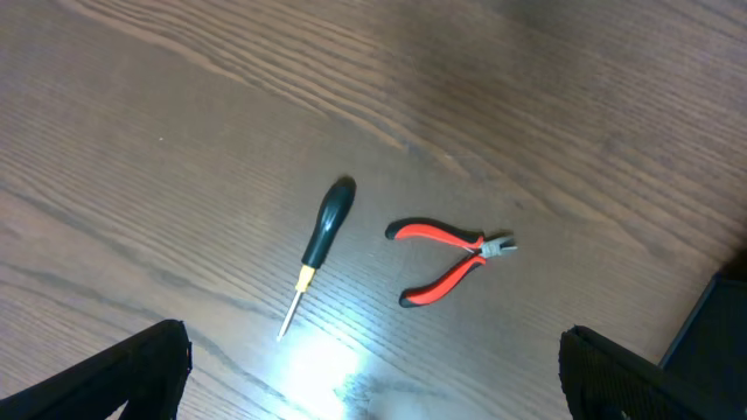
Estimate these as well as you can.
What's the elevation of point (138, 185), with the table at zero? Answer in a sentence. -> It's 0.000 m up.
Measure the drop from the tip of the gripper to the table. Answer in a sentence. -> The drop is 0.241 m.
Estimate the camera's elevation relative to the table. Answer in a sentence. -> The camera is at 0.337 m.
